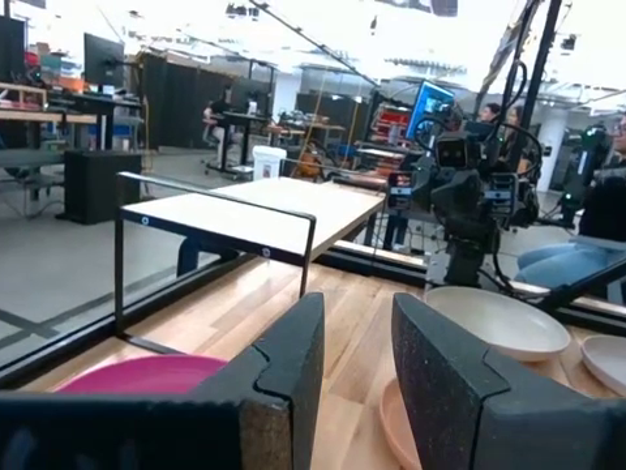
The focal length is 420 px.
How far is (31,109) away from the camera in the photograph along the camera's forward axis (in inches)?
117.44

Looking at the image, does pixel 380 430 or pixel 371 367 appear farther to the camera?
pixel 371 367

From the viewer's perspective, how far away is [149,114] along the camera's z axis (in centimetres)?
469.3

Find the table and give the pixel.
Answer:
[264, 213]

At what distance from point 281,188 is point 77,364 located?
0.359 meters

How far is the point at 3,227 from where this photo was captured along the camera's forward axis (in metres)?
3.027

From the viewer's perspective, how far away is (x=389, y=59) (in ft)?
14.590

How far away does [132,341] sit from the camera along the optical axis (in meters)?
0.452

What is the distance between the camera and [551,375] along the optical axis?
508mm

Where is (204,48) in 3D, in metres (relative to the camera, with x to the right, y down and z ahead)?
(-1.212, -2.075, 4.750)

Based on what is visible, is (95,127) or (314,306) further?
(95,127)

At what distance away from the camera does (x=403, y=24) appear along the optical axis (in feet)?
14.164

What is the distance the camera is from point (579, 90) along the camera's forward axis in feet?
13.333

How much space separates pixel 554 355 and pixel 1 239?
10.814 ft

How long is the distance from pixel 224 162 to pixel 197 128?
508mm

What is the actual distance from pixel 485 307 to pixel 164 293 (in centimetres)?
46.7

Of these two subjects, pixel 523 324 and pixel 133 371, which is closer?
pixel 133 371

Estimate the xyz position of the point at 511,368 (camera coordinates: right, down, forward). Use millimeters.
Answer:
(31, 21, 65)
